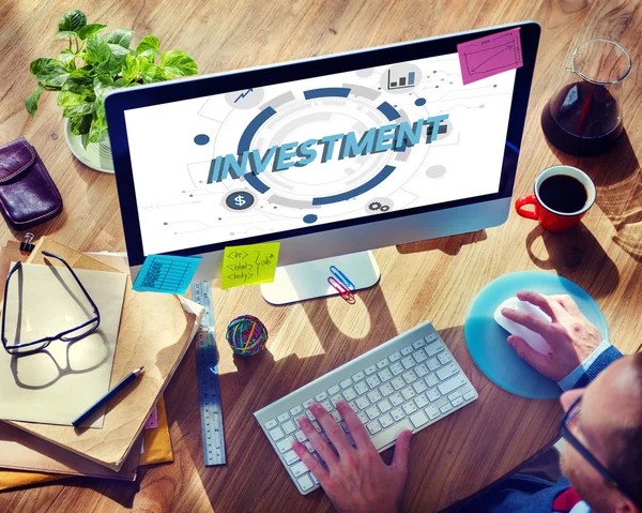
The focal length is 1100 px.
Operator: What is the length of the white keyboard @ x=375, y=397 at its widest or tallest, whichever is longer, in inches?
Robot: approximately 11.2in
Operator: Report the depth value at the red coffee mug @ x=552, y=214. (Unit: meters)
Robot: approximately 1.600m
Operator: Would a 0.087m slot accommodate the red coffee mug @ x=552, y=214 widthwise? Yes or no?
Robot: no
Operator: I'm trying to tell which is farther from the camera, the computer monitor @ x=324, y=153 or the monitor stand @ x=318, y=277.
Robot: the monitor stand
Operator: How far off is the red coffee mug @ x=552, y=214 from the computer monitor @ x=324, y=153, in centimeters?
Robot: approximately 39.7cm
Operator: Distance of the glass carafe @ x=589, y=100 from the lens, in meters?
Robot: approximately 1.636m
